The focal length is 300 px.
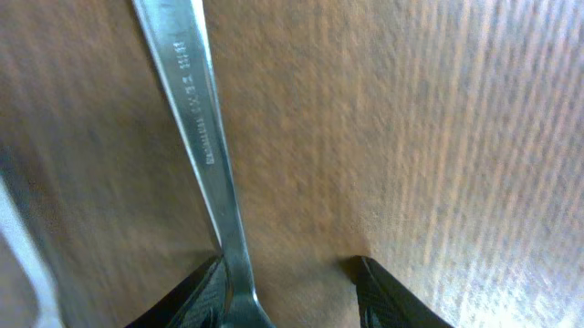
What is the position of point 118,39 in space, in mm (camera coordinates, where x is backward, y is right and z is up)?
(-75, -44, 32)

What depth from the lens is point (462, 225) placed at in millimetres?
86

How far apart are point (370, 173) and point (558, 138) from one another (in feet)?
0.156

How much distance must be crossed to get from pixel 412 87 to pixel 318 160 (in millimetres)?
30

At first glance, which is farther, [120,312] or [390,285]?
[120,312]

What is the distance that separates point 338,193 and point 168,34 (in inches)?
2.43

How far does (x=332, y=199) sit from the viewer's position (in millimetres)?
86

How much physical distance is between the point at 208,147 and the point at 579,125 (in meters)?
0.096

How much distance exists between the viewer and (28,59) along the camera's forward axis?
79 mm

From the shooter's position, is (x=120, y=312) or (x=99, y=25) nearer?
(x=99, y=25)

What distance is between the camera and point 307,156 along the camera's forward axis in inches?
3.24

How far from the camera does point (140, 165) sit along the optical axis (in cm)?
8.8

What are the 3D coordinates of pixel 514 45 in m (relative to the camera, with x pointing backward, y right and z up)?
(-0.068, 0.052, 0.027)

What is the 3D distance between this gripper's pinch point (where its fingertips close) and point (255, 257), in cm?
1.2

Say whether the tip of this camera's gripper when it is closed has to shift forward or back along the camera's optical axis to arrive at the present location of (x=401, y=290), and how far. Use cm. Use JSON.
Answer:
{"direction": "back", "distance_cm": 2.6}

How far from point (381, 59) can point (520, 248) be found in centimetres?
7.0

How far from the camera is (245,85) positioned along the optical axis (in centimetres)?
7.7

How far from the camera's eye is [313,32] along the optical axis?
0.071 m

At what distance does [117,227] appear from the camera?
0.320 feet

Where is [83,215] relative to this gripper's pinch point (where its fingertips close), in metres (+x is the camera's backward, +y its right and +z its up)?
(-0.002, -0.068, 0.017)

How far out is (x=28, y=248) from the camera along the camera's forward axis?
10.4 cm

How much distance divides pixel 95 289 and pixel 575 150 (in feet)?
0.516

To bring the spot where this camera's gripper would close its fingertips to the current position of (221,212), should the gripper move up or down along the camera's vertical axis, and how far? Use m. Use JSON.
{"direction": "up", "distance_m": 0.019}

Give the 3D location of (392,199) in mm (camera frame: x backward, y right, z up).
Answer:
(-85, 30, -10)
